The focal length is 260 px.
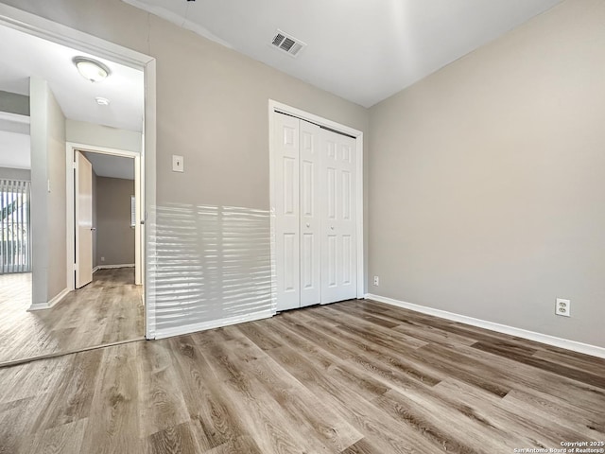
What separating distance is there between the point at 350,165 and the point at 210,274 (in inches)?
84.8

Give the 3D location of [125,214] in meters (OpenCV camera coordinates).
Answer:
(-4.82, -0.35, 7.04)

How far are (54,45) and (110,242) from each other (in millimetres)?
5702

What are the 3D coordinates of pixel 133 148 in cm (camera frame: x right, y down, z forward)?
(-276, -127, 423)

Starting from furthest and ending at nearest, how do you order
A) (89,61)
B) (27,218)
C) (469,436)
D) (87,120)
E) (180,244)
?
(27,218) > (87,120) > (89,61) > (180,244) > (469,436)

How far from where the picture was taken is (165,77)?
2.06 meters

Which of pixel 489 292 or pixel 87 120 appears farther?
pixel 87 120

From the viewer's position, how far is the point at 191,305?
2123 mm

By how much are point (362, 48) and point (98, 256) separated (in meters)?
7.49

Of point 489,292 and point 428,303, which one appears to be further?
point 428,303

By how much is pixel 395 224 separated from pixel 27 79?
442cm

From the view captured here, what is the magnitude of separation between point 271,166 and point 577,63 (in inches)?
96.9

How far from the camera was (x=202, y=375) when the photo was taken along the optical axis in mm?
1458

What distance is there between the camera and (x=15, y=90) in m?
3.05

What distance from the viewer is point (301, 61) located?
8.38ft

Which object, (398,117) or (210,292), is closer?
(210,292)

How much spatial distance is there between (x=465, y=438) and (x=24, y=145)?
7.27 metres

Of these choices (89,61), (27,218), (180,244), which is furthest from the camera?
(27,218)

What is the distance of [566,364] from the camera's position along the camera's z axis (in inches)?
63.8

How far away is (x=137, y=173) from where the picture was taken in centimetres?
420

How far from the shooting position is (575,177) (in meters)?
1.85

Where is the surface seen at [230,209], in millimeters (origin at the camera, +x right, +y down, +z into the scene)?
(-654, -158, 2340)

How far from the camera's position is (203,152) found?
7.30 feet
